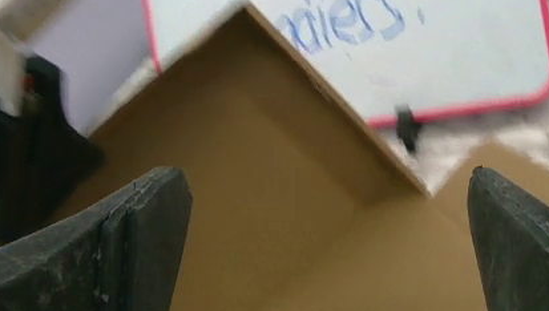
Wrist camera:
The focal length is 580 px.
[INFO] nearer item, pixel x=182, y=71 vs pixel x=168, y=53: pixel x=182, y=71
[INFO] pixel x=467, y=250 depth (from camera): 33cm
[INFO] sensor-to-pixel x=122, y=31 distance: 95cm
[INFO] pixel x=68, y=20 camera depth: 88cm
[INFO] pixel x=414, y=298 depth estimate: 34cm
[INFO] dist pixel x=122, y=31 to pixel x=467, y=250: 75cm
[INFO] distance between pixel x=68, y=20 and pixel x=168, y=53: 31cm
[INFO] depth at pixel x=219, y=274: 41cm
